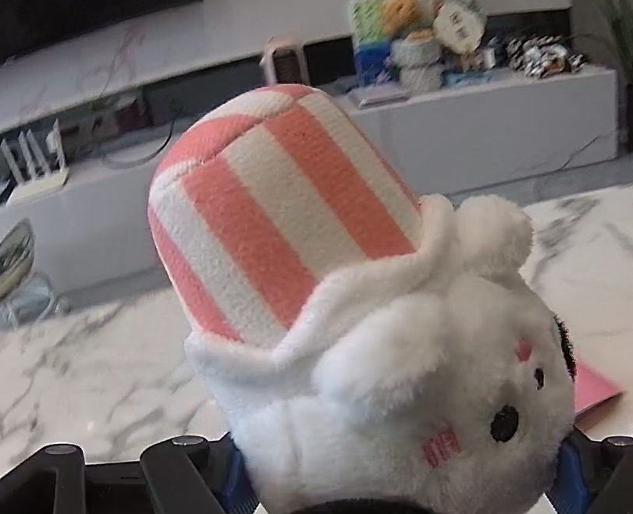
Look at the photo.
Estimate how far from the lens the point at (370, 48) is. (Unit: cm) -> 172.1 centimetres
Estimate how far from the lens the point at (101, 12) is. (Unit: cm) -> 148.9 centimetres
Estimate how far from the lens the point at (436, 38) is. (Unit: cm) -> 161.3 centimetres
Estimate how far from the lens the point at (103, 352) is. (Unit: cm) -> 55.5 centimetres
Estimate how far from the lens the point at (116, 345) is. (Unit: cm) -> 56.0 centimetres
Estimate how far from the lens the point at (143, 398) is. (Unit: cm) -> 47.6 centimetres
